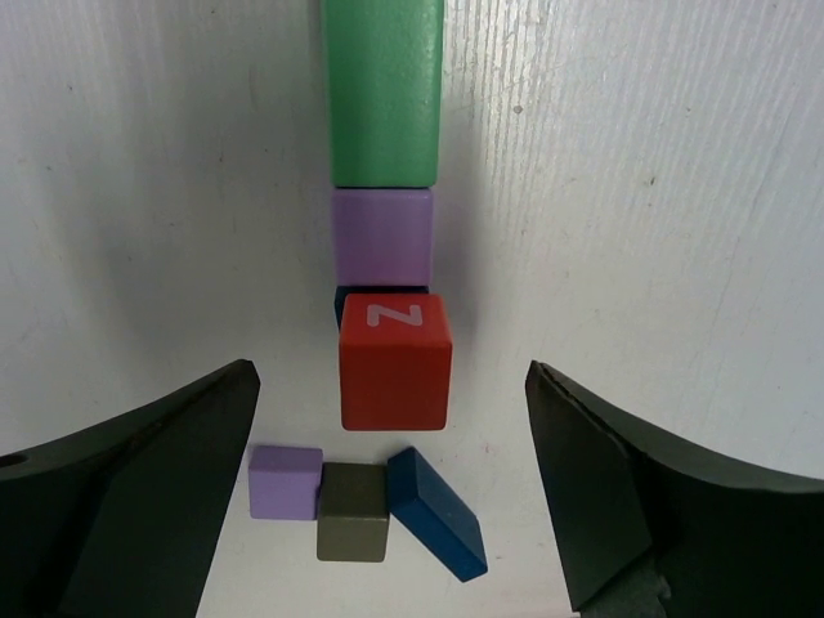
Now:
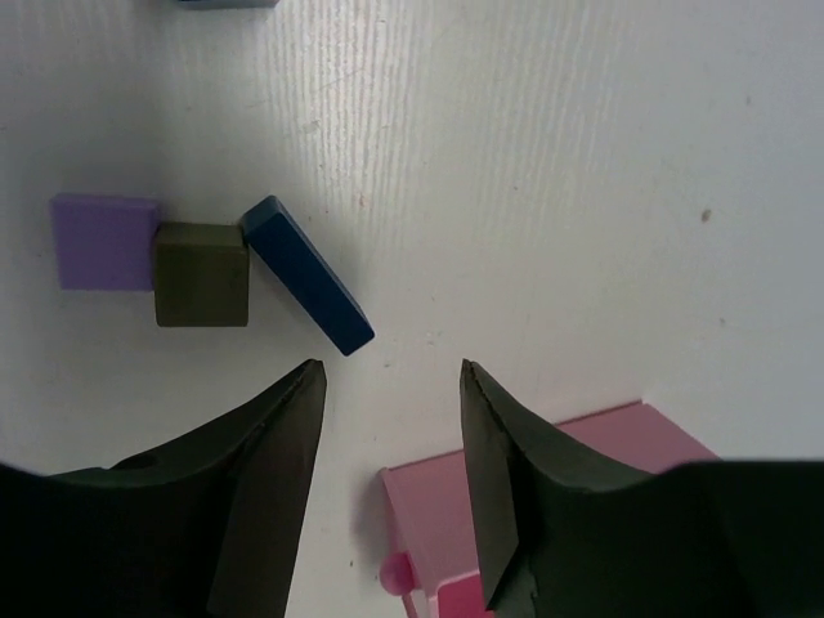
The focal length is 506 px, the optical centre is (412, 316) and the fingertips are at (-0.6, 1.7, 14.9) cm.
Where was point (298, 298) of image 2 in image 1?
[425, 544]
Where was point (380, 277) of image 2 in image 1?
[498, 501]
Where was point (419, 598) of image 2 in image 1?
out of view
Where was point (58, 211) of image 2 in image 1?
[253, 471]
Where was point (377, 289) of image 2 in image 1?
[494, 508]
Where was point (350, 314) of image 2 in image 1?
[467, 555]
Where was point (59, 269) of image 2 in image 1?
[251, 506]
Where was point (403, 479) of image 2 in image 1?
out of view
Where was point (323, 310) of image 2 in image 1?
[444, 552]
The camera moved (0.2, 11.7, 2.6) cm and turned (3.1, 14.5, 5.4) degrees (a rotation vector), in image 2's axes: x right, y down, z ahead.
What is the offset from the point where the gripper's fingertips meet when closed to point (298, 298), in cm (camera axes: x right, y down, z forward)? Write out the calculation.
Same point in image 1: (425, 544)
Lens distortion: small
With the camera's turn undone = (425, 544) rotated by (-3.1, -14.5, -5.4) degrees = (318, 587)
Shift in y = 587 - 298 = 289 px
Pixels from centre = 587 - 316 = 271 px
Depth = (focal length * move down - pixels from centre * move ahead) / shift = (506 * 11.7 - 271 * 2.6) / 289 = (5920.2 - 704.6) / 289 = 5215.6 / 289 = 18.0 cm
Right of the camera = (x - centre x) * depth / focal length = (298 - 412) * 18.0 / 506 = -4.1 cm
Down from the camera = (y - centre y) * depth / focal length = (298 - 316) * 18.0 / 506 = -0.6 cm
From the fingertips = (right, down, depth) - fingertips = (-4.1, -0.6, 18.0) - (-0.6, 1.7, 14.9) = (-3.5, -2.3, 3.1) cm
Between the fingers? no
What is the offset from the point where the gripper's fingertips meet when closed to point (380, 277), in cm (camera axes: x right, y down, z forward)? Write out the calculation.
Same point in image 1: (498, 501)
Lens distortion: small
With the camera's turn undone = (498, 501) rotated by (-3.1, -14.5, -5.4) degrees = (388, 527)
Shift in y = 527 - 277 = 250 px
Pixels from centre = 527 - 316 = 211 px
Depth = (focal length * move down - pixels from centre * move ahead) / shift = (506 * 11.7 - 211 * 2.6) / 250 = (5920.2 - 548.6) / 250 = 5371.6 / 250 = 21.5 cm
Right of the camera = (x - centre x) * depth / focal length = (380 - 412) * 21.5 / 506 = -1.4 cm
Down from the camera = (y - centre y) * depth / focal length = (277 - 316) * 21.5 / 506 = -1.7 cm
From the fingertips = (right, down, depth) - fingertips = (-1.4, -1.7, 21.5) - (-0.6, 1.7, 14.9) = (-0.8, -3.4, 6.6) cm
Between the fingers? no
